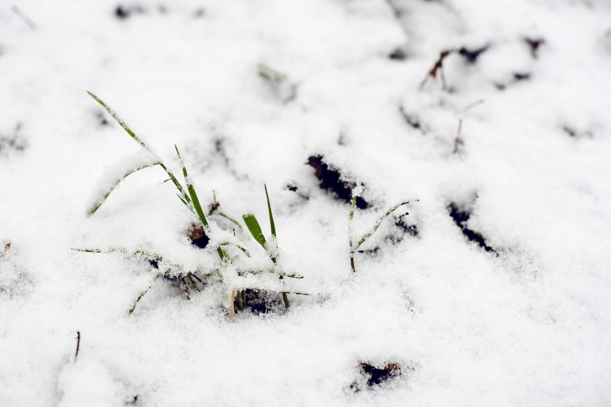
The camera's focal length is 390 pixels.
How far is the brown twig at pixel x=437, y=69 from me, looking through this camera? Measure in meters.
Roughly 0.294 m from the viewpoint.

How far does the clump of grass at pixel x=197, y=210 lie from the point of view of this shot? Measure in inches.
Depth: 7.4 in.

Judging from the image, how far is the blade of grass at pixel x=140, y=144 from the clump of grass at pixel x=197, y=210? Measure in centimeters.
Roughly 4.1 cm.

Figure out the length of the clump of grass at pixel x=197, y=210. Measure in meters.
I'd guess 0.141 m.

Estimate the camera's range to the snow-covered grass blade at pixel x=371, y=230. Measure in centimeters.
Roughly 19.9 cm.

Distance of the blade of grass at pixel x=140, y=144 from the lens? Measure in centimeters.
It's roughly 18.5 cm from the lens.

